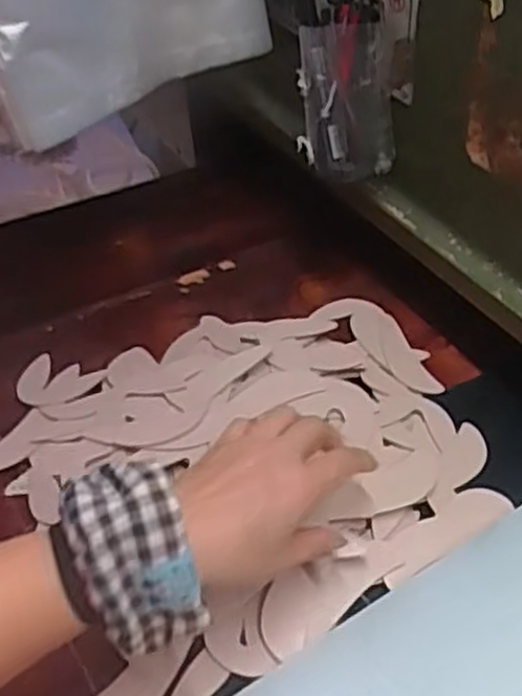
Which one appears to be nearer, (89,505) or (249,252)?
(89,505)

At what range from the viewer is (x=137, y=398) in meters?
0.63

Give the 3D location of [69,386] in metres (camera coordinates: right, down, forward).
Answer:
(-0.147, 0.030, 0.668)

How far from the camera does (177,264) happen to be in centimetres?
79.6

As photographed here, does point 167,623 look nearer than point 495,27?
Yes

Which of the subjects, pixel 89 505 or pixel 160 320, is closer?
pixel 89 505

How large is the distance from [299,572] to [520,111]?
0.34 m

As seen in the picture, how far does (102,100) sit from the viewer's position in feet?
2.10

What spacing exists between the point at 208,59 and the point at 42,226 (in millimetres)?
267

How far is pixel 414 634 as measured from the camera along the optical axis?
459 millimetres

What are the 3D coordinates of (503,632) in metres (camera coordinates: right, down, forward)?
(0.146, 0.171, 0.459)

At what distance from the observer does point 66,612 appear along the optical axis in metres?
0.39

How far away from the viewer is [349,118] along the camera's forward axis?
62.5 cm

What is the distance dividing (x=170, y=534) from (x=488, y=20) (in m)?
0.38

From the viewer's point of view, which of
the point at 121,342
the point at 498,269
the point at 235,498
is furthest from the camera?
the point at 121,342

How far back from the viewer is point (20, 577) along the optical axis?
0.39m

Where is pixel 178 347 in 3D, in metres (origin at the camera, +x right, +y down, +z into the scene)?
(-0.065, -0.001, 0.687)

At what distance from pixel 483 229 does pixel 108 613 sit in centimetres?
38.7

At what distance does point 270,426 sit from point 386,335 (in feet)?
0.80

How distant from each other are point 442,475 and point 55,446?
0.29m

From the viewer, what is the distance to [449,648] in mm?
454

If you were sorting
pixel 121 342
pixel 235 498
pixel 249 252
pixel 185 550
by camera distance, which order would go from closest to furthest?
pixel 185 550
pixel 235 498
pixel 121 342
pixel 249 252

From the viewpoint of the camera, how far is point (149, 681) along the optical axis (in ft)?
1.56
